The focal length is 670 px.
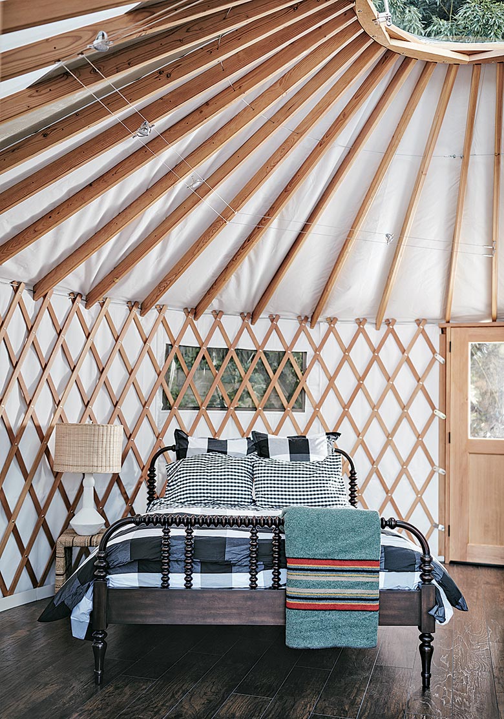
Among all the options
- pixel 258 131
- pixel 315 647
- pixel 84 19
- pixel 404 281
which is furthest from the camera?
pixel 404 281

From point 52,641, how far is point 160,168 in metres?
2.51

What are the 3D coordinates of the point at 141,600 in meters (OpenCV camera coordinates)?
(-0.49, 1.06, 2.96)

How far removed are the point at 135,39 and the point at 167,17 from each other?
22cm

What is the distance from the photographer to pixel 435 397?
219 inches

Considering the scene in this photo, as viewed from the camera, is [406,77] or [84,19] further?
[406,77]

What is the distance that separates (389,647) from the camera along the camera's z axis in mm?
3367

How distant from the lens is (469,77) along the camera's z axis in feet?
11.4

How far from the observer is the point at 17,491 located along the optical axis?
413 centimetres

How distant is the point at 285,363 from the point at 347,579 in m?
2.85

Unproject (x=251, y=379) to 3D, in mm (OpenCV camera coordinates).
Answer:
(-3, 168, 5547)

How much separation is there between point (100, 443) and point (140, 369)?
109 cm

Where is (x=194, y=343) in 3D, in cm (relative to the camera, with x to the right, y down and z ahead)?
(-46, -13, 543)

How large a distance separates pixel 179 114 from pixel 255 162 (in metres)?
0.72

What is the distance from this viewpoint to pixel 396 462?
18.1 ft

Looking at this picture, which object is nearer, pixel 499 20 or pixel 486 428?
pixel 499 20

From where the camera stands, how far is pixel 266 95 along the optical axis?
328 cm

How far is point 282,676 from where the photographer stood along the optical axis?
2953 mm

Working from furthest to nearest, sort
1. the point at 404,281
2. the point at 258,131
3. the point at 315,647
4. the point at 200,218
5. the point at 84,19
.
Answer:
the point at 404,281 > the point at 200,218 > the point at 258,131 > the point at 315,647 > the point at 84,19

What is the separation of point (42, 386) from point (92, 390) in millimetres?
489

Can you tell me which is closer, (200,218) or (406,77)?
(406,77)

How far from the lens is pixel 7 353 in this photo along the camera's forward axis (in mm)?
4078

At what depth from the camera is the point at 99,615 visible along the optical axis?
292 centimetres
